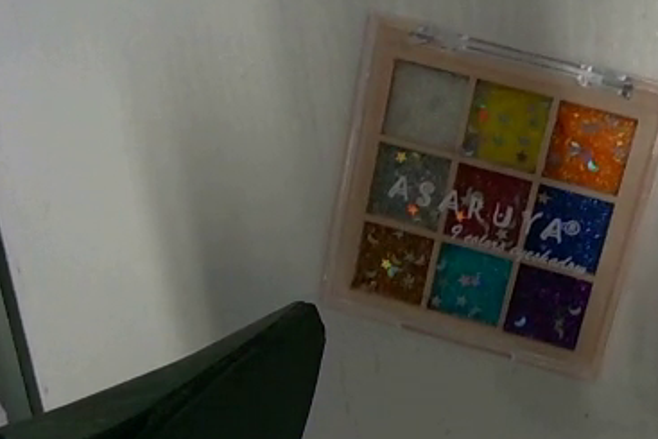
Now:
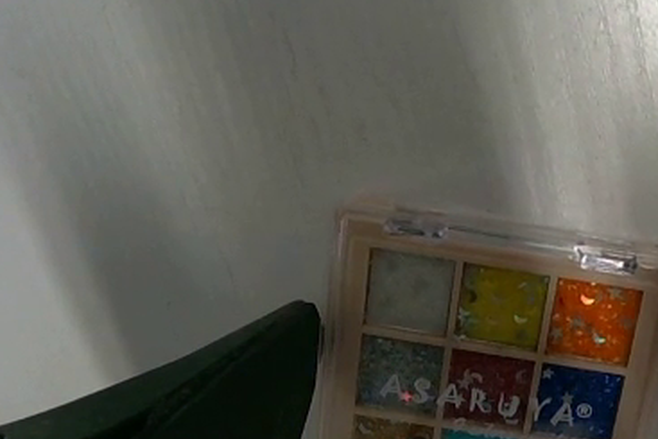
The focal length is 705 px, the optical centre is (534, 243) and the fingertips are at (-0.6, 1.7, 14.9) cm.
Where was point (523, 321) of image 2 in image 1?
[525, 141]
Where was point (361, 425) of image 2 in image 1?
[369, 234]
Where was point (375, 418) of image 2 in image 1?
[383, 226]
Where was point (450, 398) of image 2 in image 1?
[451, 204]
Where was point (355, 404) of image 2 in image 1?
[366, 210]
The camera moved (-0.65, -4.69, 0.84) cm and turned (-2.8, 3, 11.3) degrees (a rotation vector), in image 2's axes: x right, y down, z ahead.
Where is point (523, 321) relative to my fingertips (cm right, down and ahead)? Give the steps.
Match in image 1: (525, 141)
Lens distortion: small
With the camera's turn undone = (525, 141) rotated by (2.8, -3, -11.3) degrees = (465, 113)
Parallax in y = 113 - 321 = -208 px
Pixels from centre = 113 - 243 = -130 px
Depth = (focal length × move down - pixels from centre × move ahead) / parallax = (705 × (-4.69) - (-130) × 0.84) / (-208) = (-3306.45 - (-109.2)) / (-208) = -3197.25 / (-208) = 15.4 cm
Right of the camera = (x - centre x) × depth / focal length = (523 - 534) × 15.4 / 705 = -0.2 cm
Down from the camera = (y - centre y) × depth / focal length = (321 - 243) × 15.4 / 705 = 1.7 cm
From the fingertips = (right, down, depth) - fingertips = (-0.2, 1.7, 15.4) - (-0.6, 1.7, 14.9) = (0.4, 0.0, 0.5) cm
Would closing now pinch that exact spot? yes
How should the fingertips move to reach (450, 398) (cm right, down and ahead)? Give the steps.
Match in image 1: (451, 204)
Lens distortion: small
With the camera's turn undone = (451, 204) rotated by (2.8, -3, -11.3) degrees = (404, 190)
Parallax in y = 190 - 398 = -208 px
Pixels from centre = 190 - 243 = -53 px
Depth = (focal length × move down - pixels from centre × move ahead) / parallax = (705 × (-4.69) - (-53) × 0.84) / (-208) = (-3306.45 - (-44.52)) / (-208) = -3261.93 / (-208) = 15.7 cm
Right of the camera = (x - centre x) × depth / focal length = (450 - 534) × 15.7 / 705 = -1.9 cm
Down from the camera = (y - centre y) × depth / focal length = (398 - 243) × 15.7 / 705 = 3.5 cm
From the fingertips = (right, down, depth) - fingertips = (-1.9, 3.5, 15.7) - (-0.6, 1.7, 14.9) = (-1.3, 1.8, 0.8) cm
Would closing now pinch that exact spot? maybe
